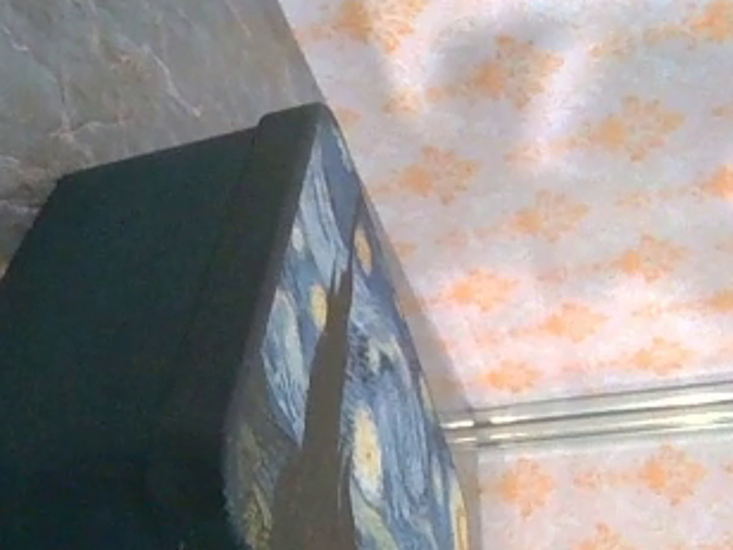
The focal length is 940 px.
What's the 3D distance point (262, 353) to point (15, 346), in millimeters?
Approximately 57 mm
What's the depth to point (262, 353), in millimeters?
Approximately 166 mm
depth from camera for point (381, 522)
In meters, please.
Approximately 0.223 m
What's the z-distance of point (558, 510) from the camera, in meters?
Approximately 0.883 m
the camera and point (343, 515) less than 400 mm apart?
Yes
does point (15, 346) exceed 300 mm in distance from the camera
No
